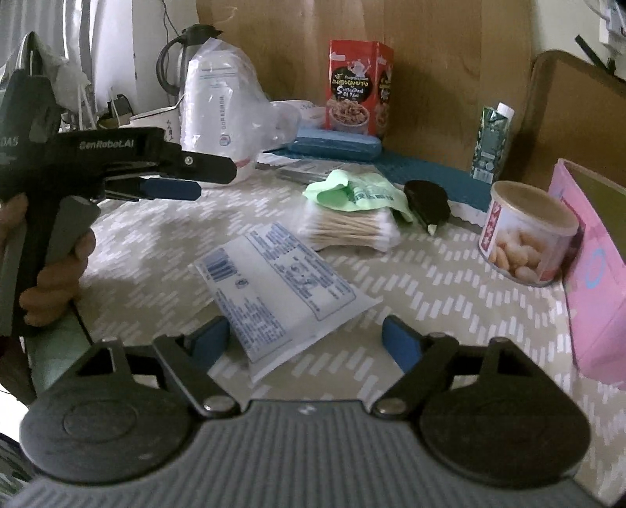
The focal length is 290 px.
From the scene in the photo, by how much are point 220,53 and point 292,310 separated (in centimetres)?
27.9

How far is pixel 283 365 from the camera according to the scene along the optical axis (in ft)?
0.455

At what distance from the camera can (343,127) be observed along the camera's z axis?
0.430 metres

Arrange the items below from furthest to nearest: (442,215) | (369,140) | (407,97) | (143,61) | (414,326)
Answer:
(143,61), (407,97), (369,140), (442,215), (414,326)

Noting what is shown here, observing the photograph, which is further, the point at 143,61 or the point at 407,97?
the point at 143,61

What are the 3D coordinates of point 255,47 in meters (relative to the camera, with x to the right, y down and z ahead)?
(-0.120, -0.475, 0.541)

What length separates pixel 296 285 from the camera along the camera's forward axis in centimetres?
16.4

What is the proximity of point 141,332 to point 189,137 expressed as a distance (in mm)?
230

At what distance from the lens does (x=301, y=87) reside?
1.794ft

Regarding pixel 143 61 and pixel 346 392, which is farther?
pixel 143 61

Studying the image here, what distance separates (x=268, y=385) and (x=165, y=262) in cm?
13.4

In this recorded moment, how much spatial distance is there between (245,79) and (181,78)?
0.364m

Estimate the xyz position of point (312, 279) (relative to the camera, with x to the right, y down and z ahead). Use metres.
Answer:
(0.003, 0.015, 0.169)

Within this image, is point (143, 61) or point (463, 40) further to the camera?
point (143, 61)

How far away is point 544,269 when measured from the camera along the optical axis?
16.5cm

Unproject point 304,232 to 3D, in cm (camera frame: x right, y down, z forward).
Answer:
(-0.2, -1.5, 21.1)

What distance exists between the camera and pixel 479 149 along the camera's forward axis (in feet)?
1.207

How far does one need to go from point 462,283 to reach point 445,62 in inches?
16.14

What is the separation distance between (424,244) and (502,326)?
0.311 ft

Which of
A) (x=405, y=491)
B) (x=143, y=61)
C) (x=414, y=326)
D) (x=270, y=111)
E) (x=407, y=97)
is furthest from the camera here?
(x=143, y=61)

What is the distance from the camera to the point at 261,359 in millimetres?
134

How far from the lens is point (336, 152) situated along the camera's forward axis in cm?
39.9

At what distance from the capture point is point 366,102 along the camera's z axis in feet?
1.284
